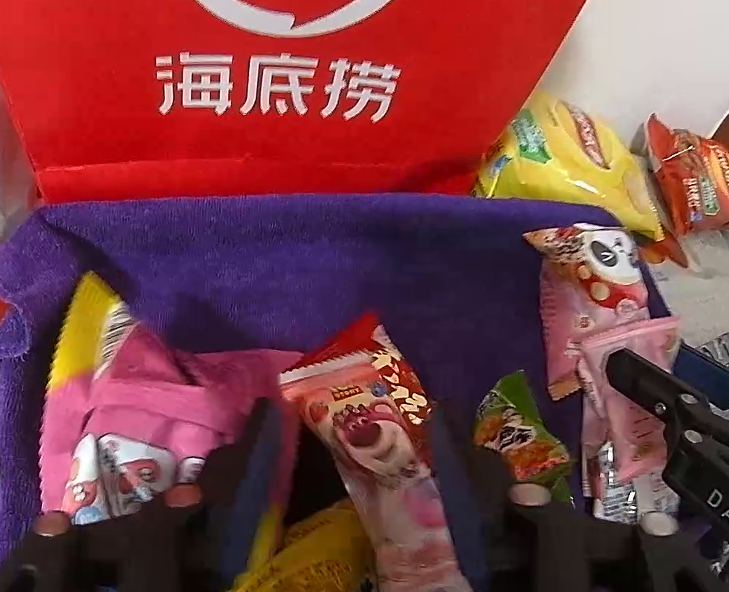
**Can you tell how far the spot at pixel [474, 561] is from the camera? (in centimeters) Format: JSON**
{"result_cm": 6.9}

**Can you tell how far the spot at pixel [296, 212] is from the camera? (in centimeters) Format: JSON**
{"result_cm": 20.1}

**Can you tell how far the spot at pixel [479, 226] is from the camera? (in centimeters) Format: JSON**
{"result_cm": 23.3}

